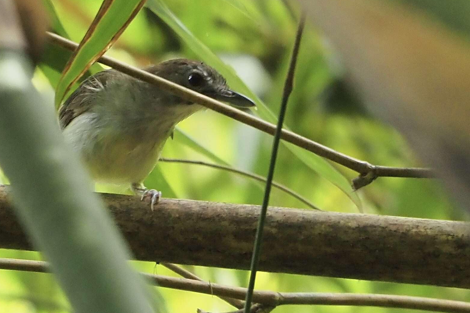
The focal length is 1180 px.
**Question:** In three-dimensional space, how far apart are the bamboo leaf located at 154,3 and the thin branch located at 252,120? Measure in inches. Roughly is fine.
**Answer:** About 3 inches

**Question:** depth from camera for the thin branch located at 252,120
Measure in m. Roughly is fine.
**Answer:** About 0.55 metres

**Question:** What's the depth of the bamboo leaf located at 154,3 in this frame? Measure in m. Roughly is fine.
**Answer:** About 0.57 metres

